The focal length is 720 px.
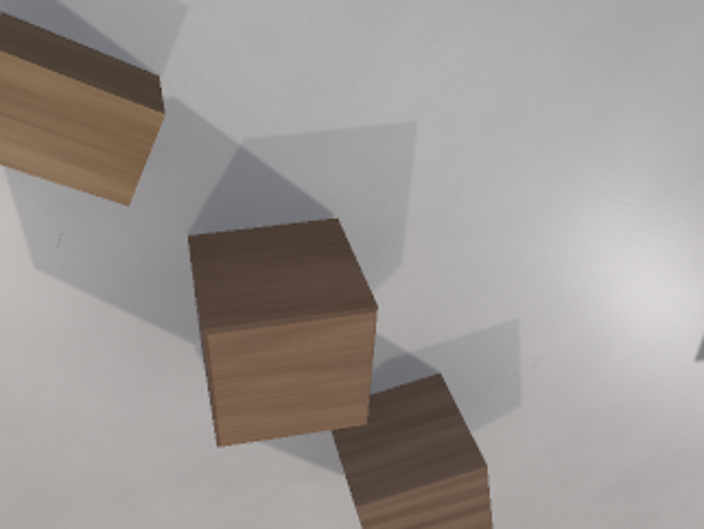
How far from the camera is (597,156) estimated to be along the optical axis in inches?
8.12

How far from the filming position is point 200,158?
0.175m

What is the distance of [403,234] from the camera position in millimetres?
204

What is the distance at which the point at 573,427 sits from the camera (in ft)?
0.912

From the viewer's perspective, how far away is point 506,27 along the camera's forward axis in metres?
0.178

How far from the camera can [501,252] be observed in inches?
8.55

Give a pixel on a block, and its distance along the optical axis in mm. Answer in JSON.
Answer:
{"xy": [283, 331], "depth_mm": 160}

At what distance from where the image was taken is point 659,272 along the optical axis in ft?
0.784
